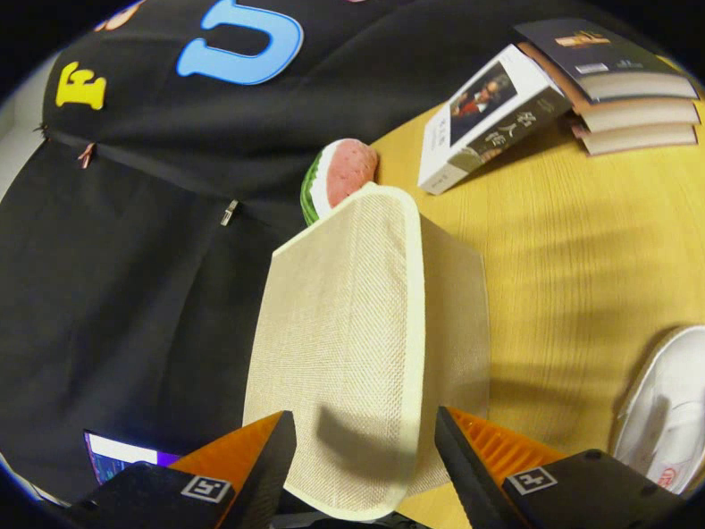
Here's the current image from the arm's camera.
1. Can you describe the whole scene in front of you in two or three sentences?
A beige woven fabric item, like a storage bin, stands on a pale wooden table in front of my gripper. Around it are a watermelon-patterned object, several books and a white shoe. Behind the table hangs a black cloth with colourful letters on it.
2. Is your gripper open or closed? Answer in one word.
Open
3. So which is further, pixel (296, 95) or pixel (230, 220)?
Pixel (230, 220).
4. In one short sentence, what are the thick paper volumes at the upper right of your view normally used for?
They are books, normally used for reading.
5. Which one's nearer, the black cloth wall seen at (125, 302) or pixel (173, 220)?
The black cloth wall seen at (125, 302).
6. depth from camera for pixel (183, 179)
Around 917 mm.
